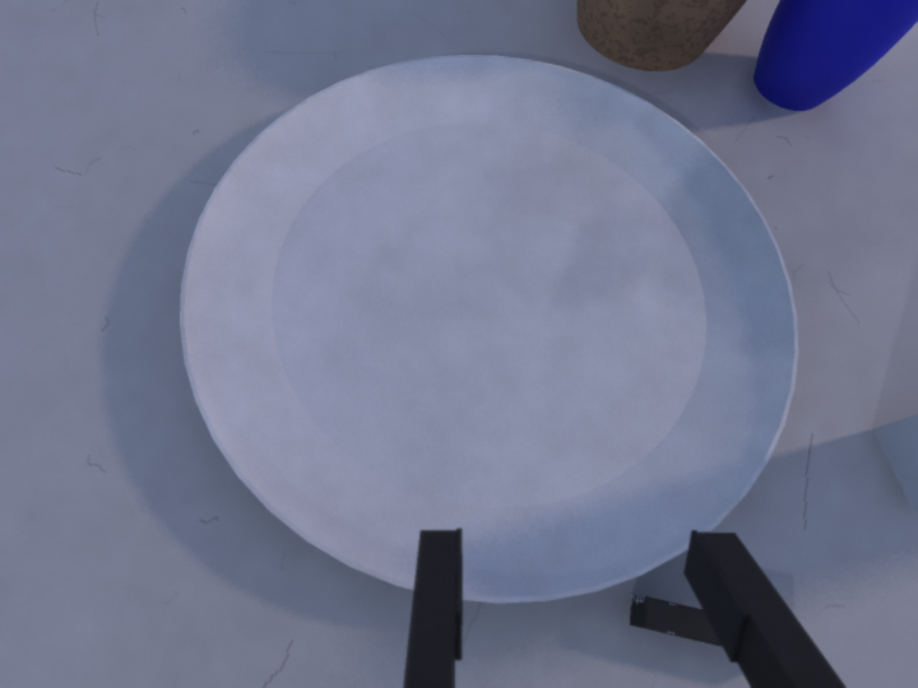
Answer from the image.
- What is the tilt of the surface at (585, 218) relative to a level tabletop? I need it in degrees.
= 0
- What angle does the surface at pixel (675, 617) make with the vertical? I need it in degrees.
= 90
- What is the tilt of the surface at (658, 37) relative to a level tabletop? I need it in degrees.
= 78
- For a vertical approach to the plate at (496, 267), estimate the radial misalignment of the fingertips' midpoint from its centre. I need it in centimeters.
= 11.0
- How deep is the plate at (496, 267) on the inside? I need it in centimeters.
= 1.4
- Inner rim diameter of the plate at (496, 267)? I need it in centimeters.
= 24.2
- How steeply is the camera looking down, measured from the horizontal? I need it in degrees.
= 66
